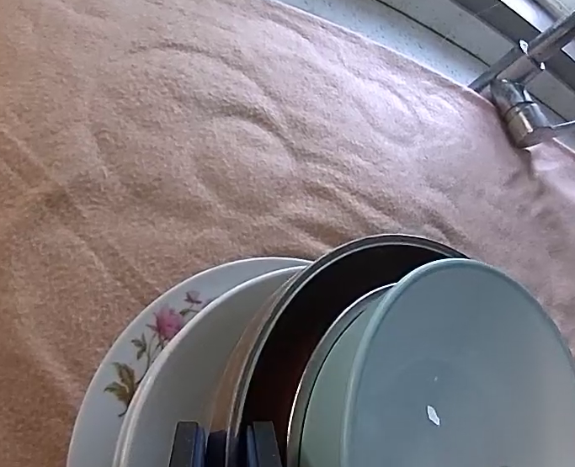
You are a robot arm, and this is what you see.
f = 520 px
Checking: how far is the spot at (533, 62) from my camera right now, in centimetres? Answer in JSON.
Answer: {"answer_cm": 44.6}
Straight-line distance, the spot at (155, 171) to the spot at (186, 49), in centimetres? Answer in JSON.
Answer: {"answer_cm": 9.9}
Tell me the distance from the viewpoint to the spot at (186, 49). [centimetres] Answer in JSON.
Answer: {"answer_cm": 30.1}
